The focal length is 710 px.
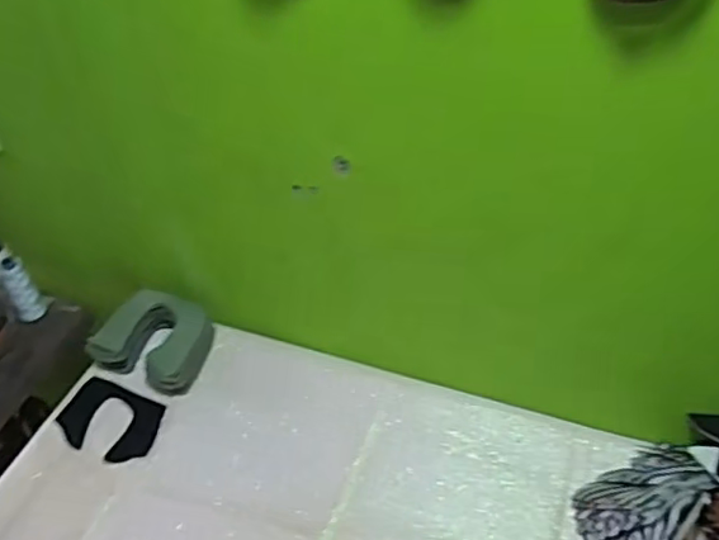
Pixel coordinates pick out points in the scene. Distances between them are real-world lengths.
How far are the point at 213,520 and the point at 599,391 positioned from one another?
52.4cm

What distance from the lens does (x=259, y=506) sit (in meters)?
0.903

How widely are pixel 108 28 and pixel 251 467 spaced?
58.0cm

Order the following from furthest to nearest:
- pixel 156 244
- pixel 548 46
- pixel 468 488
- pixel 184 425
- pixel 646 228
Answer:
pixel 156 244, pixel 184 425, pixel 468 488, pixel 646 228, pixel 548 46

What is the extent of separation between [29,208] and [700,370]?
99.3 centimetres

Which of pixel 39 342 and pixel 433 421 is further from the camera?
pixel 39 342

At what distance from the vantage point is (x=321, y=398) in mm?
1002

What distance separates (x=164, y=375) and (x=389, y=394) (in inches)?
12.45

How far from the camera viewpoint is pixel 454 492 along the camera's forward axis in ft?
2.879

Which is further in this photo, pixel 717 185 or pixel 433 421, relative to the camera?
pixel 433 421

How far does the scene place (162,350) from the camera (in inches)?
38.90

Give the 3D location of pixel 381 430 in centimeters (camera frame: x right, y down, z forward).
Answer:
(2.8, 21.4, 93.6)

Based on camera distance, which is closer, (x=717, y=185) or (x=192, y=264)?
(x=717, y=185)

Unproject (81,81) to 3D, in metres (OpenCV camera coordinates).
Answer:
(-0.360, -0.244, 0.905)

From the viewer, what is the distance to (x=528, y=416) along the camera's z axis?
38.30 inches

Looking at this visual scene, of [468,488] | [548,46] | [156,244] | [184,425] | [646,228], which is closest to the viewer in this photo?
[548,46]

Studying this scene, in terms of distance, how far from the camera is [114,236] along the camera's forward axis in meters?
1.091

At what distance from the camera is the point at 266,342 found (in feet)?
3.513

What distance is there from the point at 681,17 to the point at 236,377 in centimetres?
71.6

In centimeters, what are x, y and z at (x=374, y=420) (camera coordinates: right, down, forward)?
(2.0, 20.2, 94.7)

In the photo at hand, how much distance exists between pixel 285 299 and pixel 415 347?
0.205m

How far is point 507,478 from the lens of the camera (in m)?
0.898

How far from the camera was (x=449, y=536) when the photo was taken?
836 millimetres
